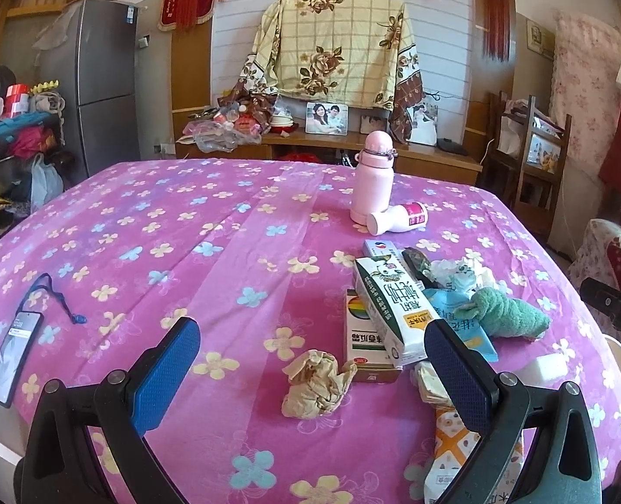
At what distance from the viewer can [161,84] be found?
1499mm

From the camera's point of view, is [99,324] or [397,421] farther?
[99,324]

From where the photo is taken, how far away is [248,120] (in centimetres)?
136.8

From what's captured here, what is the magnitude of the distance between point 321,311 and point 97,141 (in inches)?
66.94

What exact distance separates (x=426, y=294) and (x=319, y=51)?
1.546 meters

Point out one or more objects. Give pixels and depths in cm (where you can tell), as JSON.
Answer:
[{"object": "pink flask", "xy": [373, 178], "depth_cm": 42.6}, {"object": "green cloth", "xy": [505, 312], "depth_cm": 22.6}, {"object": "phone", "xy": [14, 362]}, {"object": "milk carton", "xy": [388, 308], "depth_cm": 22.2}, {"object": "white bottle", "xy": [399, 219], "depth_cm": 43.7}, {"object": "pink flowered tablecloth", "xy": [186, 234], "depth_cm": 42.9}]

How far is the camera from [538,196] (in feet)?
4.038

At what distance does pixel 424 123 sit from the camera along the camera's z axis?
4.845ft

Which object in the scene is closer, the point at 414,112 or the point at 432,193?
the point at 432,193

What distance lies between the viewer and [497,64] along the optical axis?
3.725 feet

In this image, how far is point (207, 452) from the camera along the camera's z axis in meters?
0.158

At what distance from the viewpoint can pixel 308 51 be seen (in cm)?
125.4

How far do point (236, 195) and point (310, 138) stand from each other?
99.9cm

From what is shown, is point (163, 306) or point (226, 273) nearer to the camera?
point (163, 306)

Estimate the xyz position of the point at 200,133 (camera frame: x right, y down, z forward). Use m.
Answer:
(-0.590, -0.635, 1.253)

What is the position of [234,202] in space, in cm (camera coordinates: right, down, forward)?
(-16.1, -10.4, 54.4)

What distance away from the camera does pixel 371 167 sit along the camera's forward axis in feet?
1.384

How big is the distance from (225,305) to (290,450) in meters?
0.182
